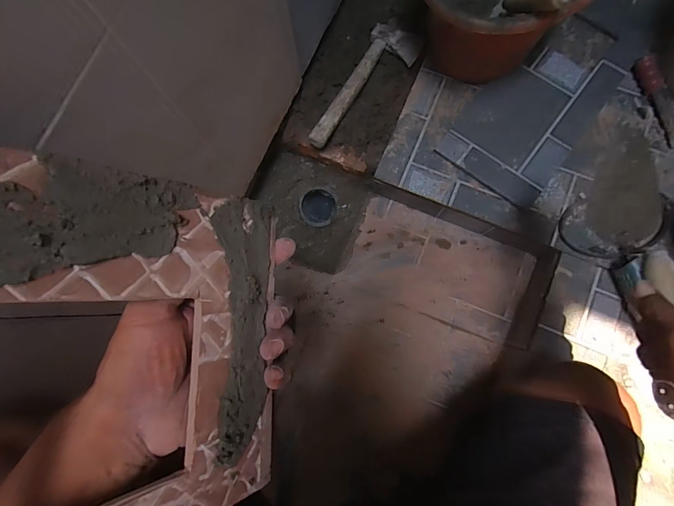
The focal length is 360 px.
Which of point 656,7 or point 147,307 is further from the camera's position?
point 656,7

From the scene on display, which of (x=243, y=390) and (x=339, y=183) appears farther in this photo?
(x=339, y=183)

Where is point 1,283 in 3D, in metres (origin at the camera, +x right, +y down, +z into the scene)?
(-0.152, 0.014, 0.161)

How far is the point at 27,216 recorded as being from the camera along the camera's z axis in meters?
0.17

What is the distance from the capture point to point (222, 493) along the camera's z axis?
0.819 ft

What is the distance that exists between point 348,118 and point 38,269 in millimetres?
660

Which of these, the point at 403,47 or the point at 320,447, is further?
the point at 403,47

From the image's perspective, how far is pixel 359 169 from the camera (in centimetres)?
74.5

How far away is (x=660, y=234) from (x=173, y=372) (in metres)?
0.82

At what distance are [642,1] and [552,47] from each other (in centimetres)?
22.6

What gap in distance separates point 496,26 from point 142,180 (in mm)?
552

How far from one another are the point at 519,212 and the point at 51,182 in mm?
694

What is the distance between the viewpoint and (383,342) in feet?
2.34

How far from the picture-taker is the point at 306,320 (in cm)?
72.2

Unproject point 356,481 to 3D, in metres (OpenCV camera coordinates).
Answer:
(0.034, 0.395, 0.615)

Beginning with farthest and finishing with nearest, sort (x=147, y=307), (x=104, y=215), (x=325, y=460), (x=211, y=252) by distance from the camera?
(x=325, y=460)
(x=211, y=252)
(x=147, y=307)
(x=104, y=215)

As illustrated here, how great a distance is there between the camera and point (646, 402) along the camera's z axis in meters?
0.60

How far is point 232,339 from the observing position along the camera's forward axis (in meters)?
0.26

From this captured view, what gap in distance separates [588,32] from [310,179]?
2.124ft

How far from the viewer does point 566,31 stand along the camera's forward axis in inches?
28.73

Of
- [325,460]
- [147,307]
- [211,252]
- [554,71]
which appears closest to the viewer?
[147,307]

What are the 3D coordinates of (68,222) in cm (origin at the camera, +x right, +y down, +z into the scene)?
(-13.7, -1.6, 18.2)

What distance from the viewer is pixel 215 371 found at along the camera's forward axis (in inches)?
9.87
